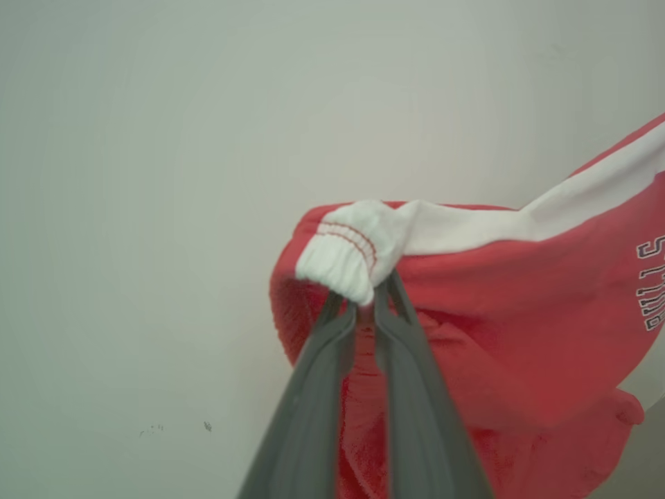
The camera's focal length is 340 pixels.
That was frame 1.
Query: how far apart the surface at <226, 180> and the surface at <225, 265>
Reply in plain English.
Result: Best guess: 6.9 centimetres.
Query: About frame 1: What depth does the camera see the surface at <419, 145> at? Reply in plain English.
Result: Maybe 35.0 centimetres.
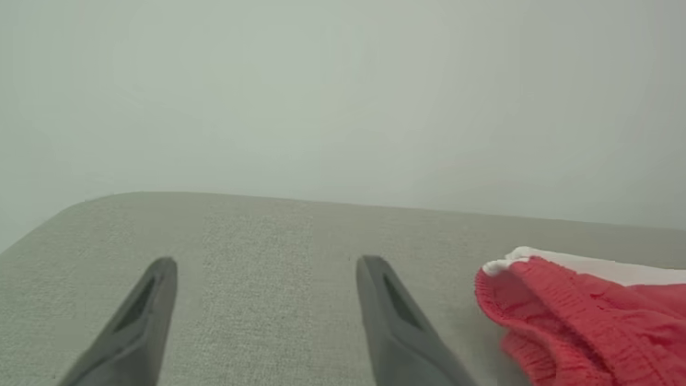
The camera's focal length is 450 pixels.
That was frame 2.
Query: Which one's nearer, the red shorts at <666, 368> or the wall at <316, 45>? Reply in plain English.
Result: The red shorts is closer.
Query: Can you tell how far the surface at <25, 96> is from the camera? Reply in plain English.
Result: It's 62.5 centimetres away.
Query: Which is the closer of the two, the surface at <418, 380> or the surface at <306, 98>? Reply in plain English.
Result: The surface at <418, 380> is closer.
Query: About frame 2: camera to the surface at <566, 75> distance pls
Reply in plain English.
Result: It's 61.4 centimetres away.
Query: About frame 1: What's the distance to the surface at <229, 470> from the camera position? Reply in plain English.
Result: Roughly 27.6 centimetres from the viewpoint.
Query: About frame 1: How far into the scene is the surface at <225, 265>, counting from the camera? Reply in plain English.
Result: About 26.2 centimetres from the camera.
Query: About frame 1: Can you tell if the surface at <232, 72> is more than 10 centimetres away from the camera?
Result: yes
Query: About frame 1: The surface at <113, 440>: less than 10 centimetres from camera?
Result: no
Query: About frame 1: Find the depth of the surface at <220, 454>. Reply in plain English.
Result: Around 27.2 centimetres.
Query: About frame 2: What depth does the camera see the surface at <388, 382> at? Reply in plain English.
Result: Its depth is about 8.7 centimetres.
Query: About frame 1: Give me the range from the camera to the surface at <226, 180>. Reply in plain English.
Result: Approximately 27.9 centimetres.
